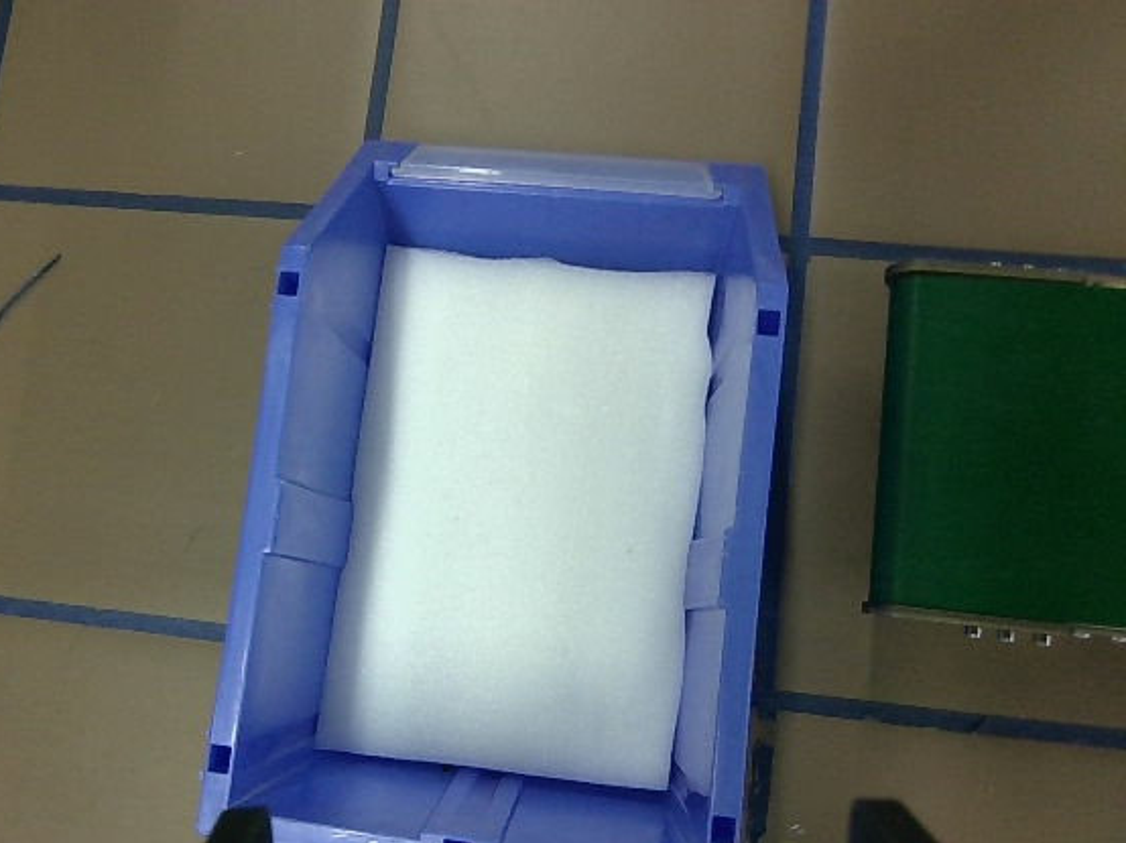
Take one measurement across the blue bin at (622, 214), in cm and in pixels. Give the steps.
Real span ≈ 19.9 cm
Opposite edges: (251, 485), (762, 544)
Apparent span = sqrt((762 - 251)^2 + (544 - 485)^2) = 514 px
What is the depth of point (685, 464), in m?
0.46
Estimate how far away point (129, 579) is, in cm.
52.0
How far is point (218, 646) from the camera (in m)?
0.51
